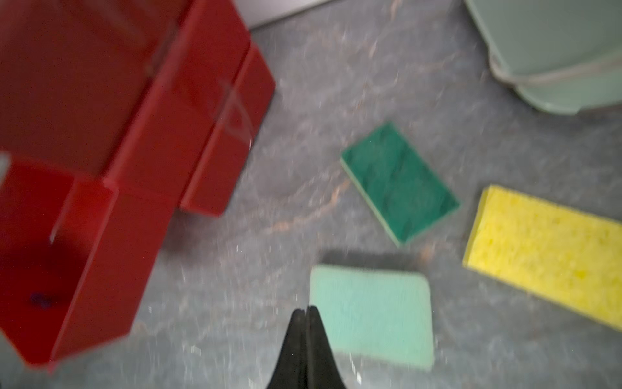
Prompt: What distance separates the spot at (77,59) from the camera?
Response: 13.6cm from the camera.

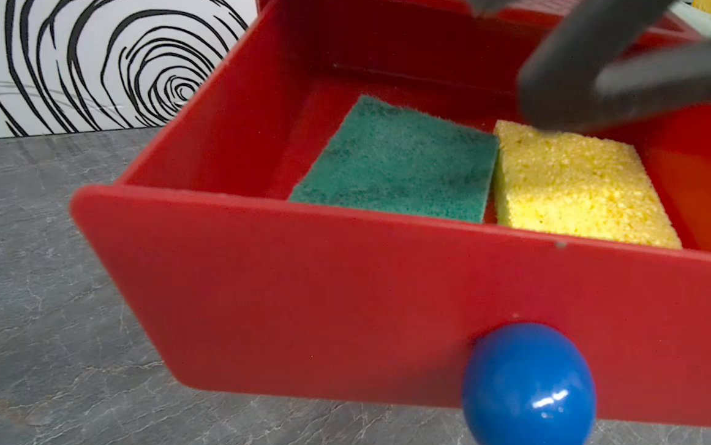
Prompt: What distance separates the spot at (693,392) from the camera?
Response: 10.4cm from the camera.

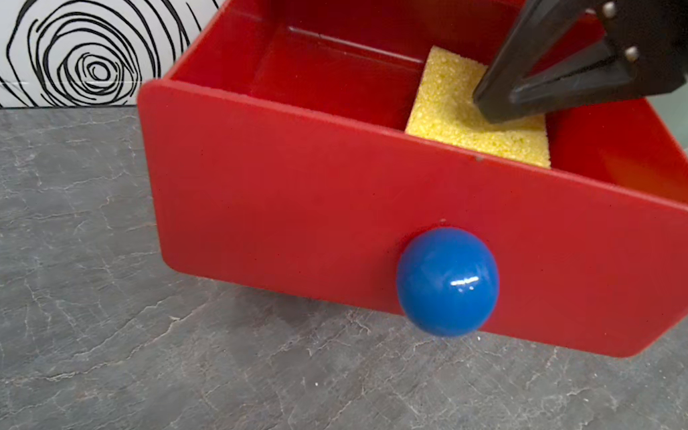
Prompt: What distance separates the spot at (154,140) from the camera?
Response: 14.4cm from the camera.

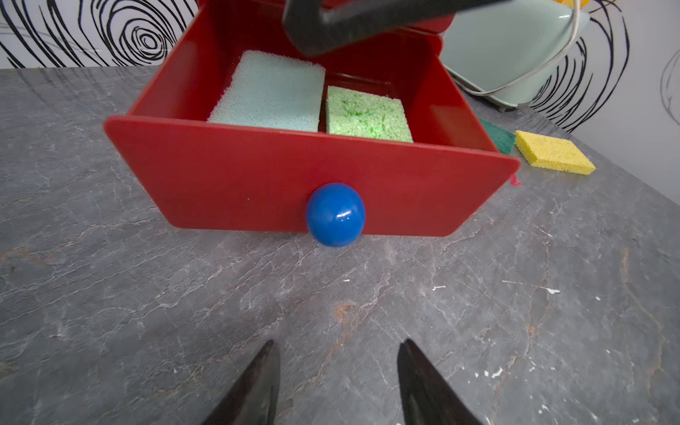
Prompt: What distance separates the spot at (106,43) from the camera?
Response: 35.6cm from the camera.

